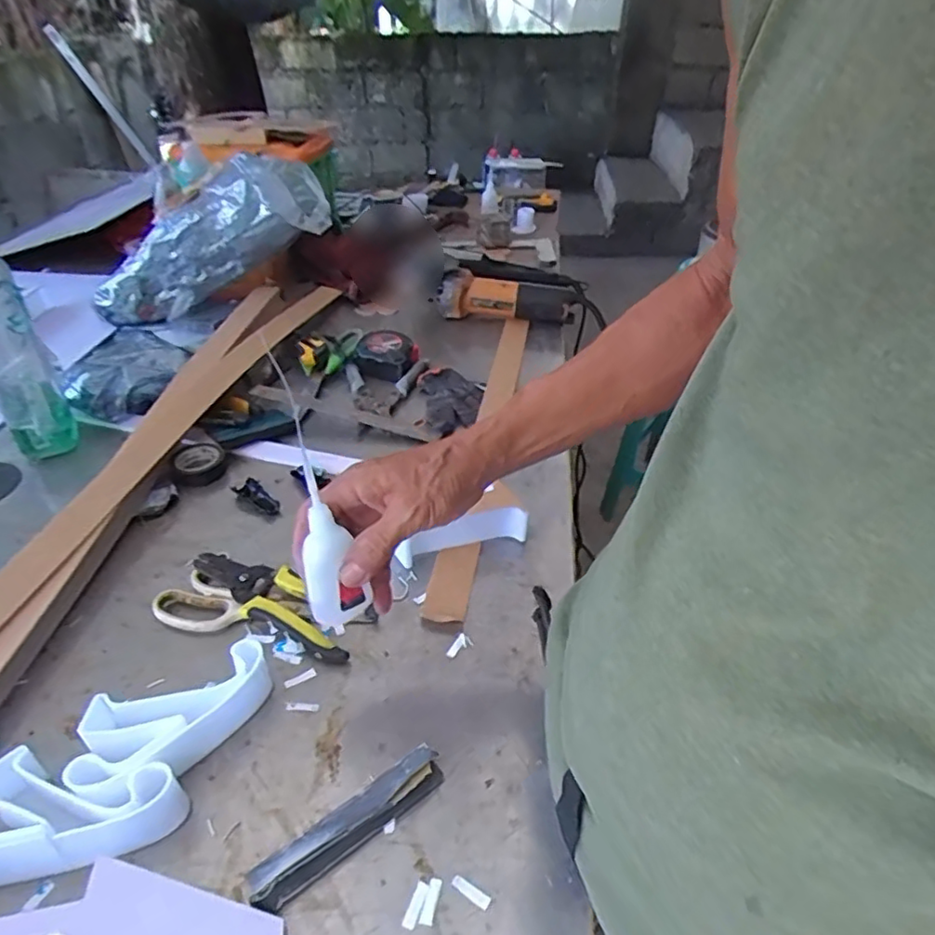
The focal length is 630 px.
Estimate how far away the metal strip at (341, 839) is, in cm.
40.8
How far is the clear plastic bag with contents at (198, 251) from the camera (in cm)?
99.1
